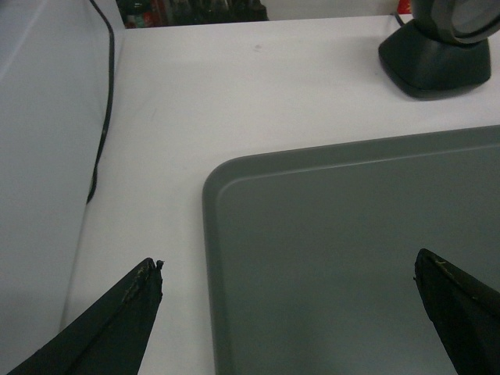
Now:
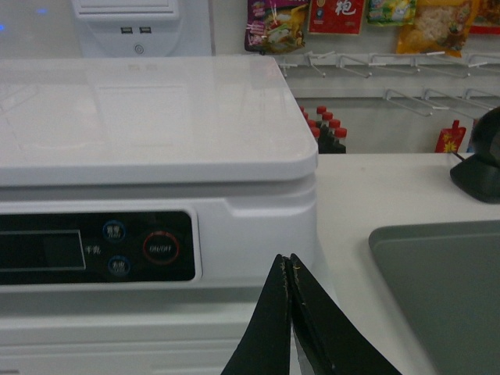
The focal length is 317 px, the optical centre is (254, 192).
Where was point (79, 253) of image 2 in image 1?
out of view
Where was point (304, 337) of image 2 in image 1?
on the gripper
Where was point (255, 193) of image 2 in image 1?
out of view
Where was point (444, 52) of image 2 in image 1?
out of view
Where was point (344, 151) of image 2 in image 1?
[262, 15]
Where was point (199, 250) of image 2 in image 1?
out of view
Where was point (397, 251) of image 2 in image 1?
[253, 196]
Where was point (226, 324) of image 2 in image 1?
out of view
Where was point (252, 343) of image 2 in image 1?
on the gripper
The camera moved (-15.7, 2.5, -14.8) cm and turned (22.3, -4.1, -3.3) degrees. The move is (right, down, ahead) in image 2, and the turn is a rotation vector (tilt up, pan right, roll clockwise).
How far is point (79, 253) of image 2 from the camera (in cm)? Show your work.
Match in image 1: out of view, so can't triangulate
Depth ≈ 16.3 cm
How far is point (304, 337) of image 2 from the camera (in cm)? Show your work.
Match in image 1: it moves with the camera, so can't triangulate
Depth ≈ 7.8 cm
